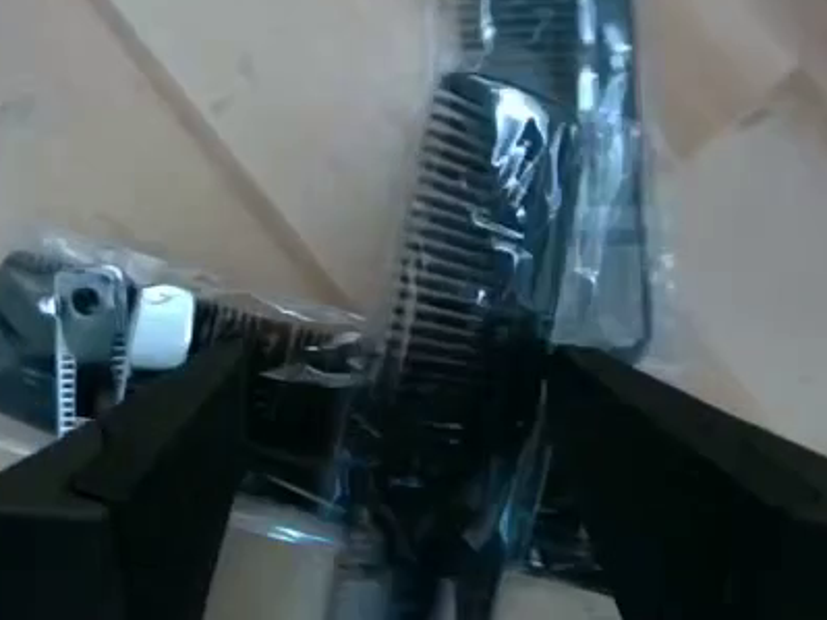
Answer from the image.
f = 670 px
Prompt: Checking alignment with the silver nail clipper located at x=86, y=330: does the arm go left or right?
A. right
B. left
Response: B.

